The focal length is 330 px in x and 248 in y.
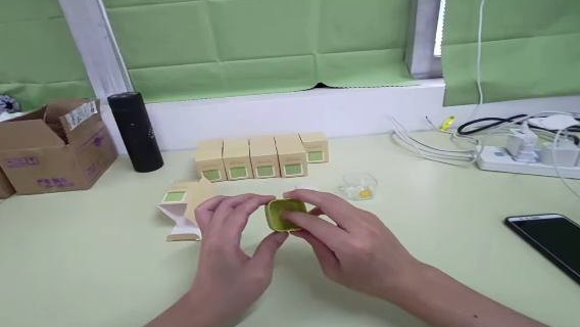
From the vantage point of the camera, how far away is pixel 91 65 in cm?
67.2

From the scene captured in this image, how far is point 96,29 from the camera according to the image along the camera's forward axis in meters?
0.61

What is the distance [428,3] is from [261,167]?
0.60m

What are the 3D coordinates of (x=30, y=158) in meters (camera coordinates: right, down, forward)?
(-0.487, -0.007, 0.569)

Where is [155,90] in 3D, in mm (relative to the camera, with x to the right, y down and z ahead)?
(-351, -244, 786)

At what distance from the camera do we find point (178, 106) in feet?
2.42

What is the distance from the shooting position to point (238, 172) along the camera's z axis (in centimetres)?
64.6

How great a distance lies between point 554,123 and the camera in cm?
82.2

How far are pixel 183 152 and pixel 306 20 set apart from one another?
50.3 cm

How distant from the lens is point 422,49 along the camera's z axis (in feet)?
2.52

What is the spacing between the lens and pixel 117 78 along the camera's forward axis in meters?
0.70

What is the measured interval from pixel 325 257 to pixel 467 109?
657mm

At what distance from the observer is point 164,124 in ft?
2.43

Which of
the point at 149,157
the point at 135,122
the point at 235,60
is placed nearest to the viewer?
the point at 135,122

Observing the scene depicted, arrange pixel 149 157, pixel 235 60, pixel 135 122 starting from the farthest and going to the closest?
pixel 235 60, pixel 149 157, pixel 135 122

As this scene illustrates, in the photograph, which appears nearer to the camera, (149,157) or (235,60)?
(149,157)

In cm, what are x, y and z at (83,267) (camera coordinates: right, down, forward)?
(-28.3, 18.7, 46.5)

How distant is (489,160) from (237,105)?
0.52 m

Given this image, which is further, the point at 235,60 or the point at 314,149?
the point at 235,60

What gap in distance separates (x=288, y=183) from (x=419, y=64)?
1.691 ft

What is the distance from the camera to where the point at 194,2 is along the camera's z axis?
2.040 ft

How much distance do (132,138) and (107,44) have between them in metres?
0.30
